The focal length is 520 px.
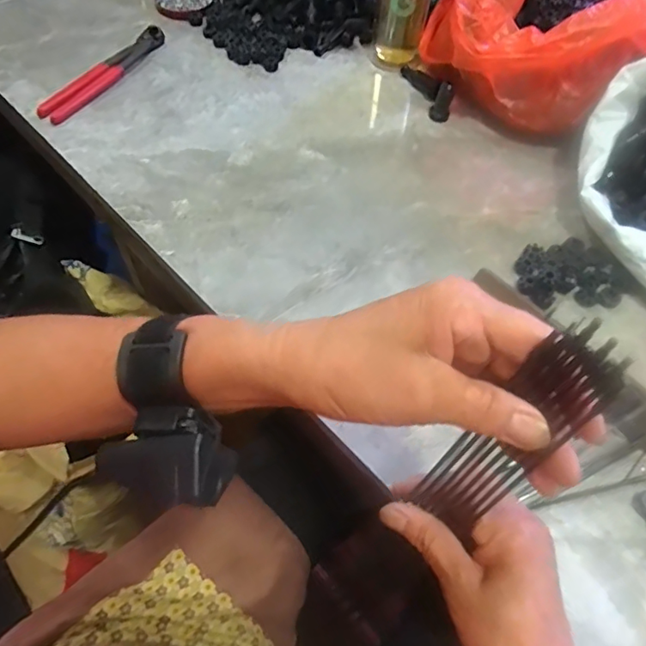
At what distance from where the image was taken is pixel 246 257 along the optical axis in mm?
497

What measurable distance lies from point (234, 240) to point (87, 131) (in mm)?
233

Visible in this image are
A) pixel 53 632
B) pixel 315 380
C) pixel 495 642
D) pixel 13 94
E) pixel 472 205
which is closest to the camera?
pixel 315 380

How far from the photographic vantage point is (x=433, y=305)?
22.5cm

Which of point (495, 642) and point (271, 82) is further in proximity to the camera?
point (271, 82)

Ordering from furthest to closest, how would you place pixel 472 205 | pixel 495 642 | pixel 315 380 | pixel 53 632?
pixel 472 205 → pixel 53 632 → pixel 495 642 → pixel 315 380

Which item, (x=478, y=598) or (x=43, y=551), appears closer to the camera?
(x=478, y=598)

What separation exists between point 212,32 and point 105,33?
13.8 cm

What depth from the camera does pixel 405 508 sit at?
0.331 meters

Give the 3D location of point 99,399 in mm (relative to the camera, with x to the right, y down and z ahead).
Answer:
(-117, 39, 280)

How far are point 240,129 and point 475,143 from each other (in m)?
0.274

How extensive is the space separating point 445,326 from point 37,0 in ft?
2.623

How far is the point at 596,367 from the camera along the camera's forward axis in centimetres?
20.9

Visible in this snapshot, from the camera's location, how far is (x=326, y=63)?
675 millimetres

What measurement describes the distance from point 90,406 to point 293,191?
1.099 feet

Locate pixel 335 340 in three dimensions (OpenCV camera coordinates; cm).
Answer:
(0.6, 0.8, 23.5)

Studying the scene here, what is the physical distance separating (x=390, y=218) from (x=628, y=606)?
367 millimetres

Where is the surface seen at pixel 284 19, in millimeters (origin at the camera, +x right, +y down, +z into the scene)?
(-52, -415, 698)

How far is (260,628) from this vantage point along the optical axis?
19.68 inches

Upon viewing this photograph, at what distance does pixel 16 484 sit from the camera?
2.083 ft

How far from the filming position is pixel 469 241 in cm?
51.6

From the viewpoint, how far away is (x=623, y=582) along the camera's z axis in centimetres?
35.9

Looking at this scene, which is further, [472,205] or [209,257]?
[472,205]
